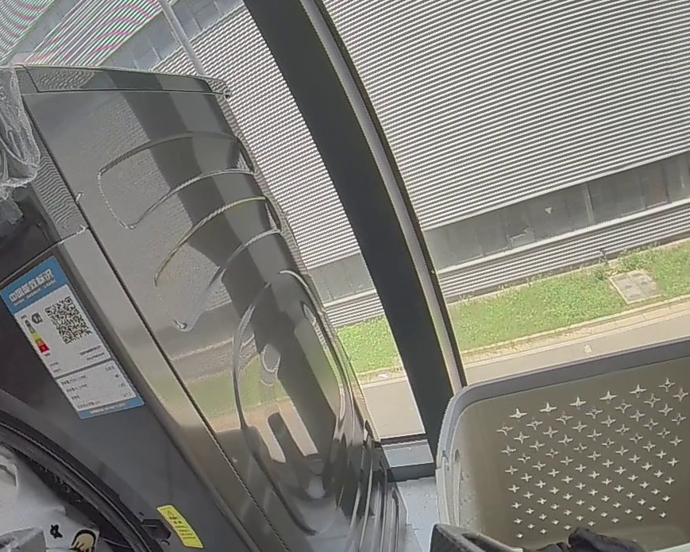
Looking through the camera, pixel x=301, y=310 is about 20.1 inches away.
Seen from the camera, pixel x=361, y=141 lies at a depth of 22.1 inches.
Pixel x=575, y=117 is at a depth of 26.3 inches.
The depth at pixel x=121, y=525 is 13.0 inches.
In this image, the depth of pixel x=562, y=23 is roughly 24.2 inches.
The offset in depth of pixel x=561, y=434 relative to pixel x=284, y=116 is -4.6 inches.
